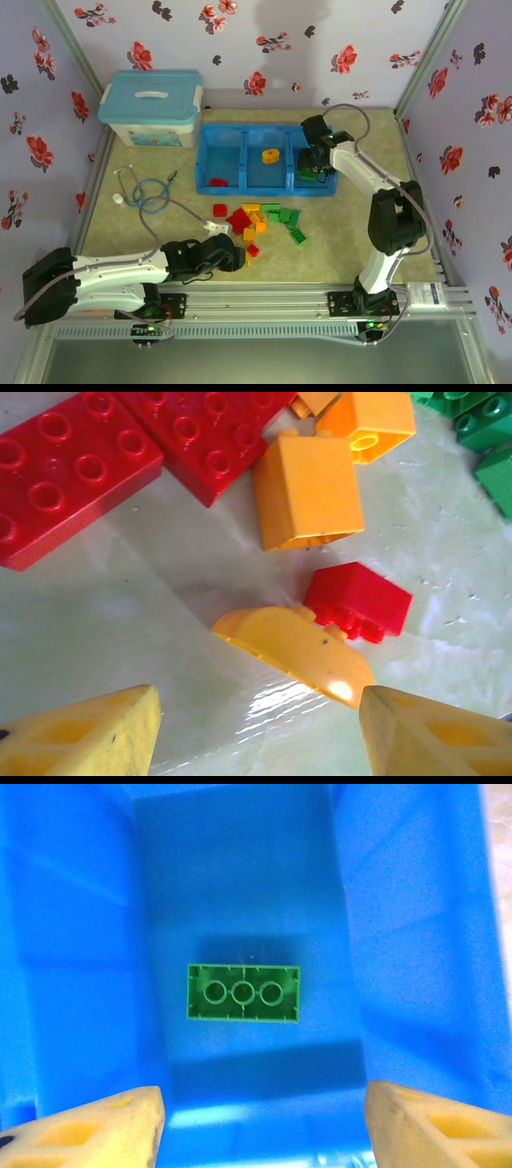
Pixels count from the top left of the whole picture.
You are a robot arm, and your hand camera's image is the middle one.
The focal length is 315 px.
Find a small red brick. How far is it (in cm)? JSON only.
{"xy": [360, 601], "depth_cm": 12.2}
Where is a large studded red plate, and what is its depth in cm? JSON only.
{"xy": [72, 472], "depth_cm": 10.0}
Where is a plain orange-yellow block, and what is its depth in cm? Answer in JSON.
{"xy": [308, 492], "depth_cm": 11.7}
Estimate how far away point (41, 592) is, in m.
0.113
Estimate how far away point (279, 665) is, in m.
0.110
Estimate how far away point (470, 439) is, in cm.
18.8
